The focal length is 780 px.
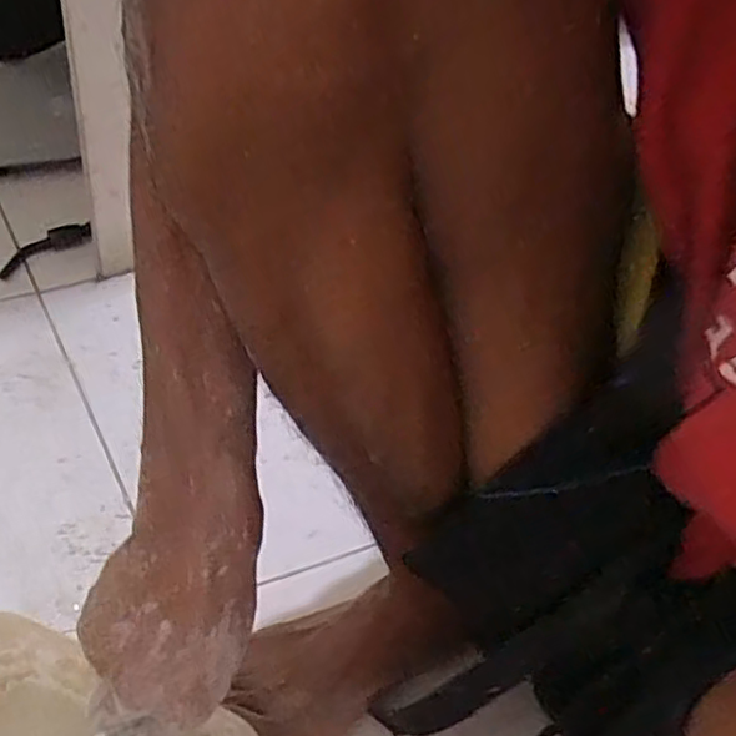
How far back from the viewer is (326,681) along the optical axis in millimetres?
464

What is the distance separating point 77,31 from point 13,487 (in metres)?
0.358

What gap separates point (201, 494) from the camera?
322 millimetres

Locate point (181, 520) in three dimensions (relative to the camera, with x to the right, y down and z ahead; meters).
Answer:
(-0.079, 0.065, 0.323)

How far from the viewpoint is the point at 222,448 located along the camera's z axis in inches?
12.74

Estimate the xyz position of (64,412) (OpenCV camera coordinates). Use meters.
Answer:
(-0.269, 0.038, 0.666)

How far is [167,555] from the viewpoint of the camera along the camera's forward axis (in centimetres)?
32.1

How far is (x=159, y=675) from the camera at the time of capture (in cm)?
31.9

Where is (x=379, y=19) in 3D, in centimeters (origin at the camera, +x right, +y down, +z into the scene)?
(-0.1, -9.0, 24.3)

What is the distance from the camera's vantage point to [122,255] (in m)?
0.813

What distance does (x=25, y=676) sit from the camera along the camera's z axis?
45.8cm

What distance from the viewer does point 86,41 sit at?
66.0 cm

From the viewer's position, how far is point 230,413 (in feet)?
1.065
